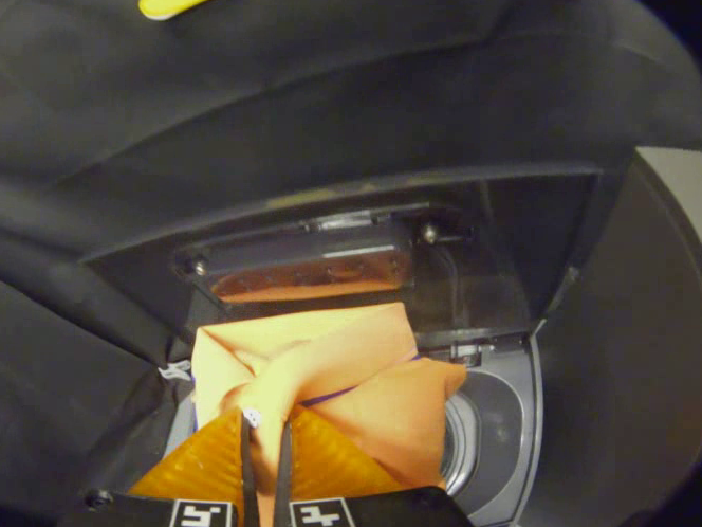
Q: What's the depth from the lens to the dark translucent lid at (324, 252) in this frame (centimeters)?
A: 18.6 cm, roughly.
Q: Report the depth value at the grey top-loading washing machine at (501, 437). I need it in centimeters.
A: 25.9 cm from the camera.
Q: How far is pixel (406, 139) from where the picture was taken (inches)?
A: 18.1 in, roughly.
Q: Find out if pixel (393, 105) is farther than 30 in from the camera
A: No.
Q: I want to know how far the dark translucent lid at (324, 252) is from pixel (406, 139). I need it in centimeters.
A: Approximately 35.3 cm.
